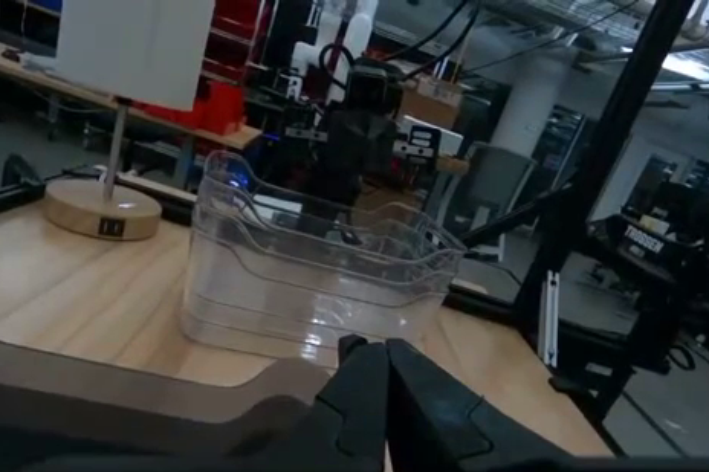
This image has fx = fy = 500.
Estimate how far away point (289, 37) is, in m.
3.008
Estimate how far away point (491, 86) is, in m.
4.604
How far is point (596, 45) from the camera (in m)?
4.486
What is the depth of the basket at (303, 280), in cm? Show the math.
True size ≈ 23.4 cm
Opposite edges: (192, 240), (435, 313)
Apparent size = √((435 − 192)² + (313 − 240)²) = 254 px
Distance = focal length × true size / apparent size = 500 × 23.4 / 254 = 46.1 cm
